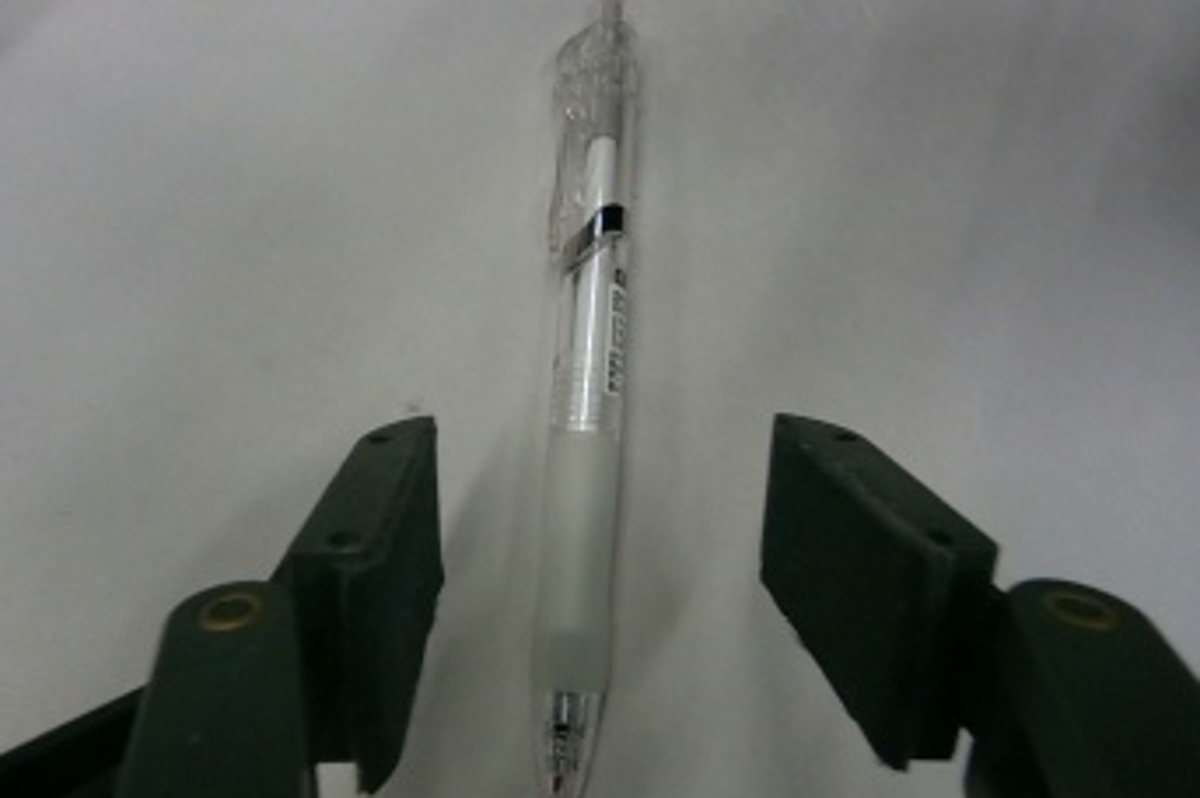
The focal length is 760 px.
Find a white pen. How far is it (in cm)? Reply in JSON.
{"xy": [589, 96], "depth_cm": 14.4}
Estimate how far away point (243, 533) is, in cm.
12.0
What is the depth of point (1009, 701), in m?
0.063
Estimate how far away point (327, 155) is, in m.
0.146
